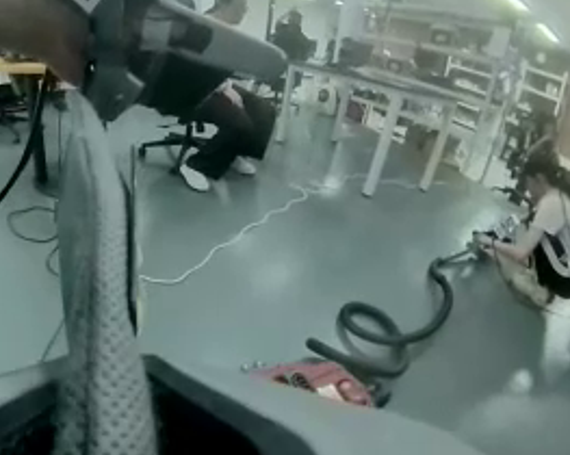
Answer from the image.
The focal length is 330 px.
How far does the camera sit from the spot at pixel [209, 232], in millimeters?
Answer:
about 1438 mm
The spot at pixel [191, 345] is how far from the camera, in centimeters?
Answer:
about 93.2 cm
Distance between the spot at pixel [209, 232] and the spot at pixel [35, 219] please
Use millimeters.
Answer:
about 786 mm
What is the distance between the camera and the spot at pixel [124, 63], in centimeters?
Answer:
about 20.3 cm
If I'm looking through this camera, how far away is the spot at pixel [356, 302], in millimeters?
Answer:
about 1297 mm
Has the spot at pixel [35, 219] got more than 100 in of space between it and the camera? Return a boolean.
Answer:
false
